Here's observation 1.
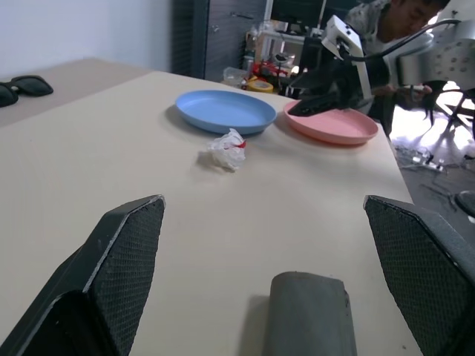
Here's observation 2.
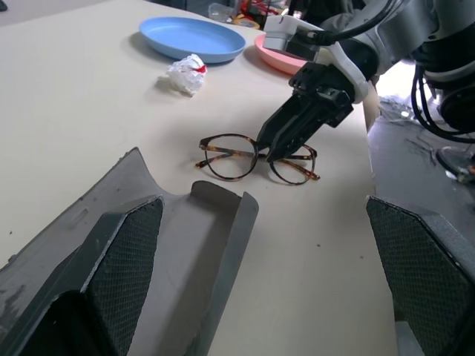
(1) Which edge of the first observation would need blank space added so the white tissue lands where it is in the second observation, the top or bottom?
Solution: bottom
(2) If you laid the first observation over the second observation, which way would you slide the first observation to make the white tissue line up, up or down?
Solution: up
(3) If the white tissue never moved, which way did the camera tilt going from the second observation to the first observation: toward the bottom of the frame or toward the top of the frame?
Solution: toward the top of the frame
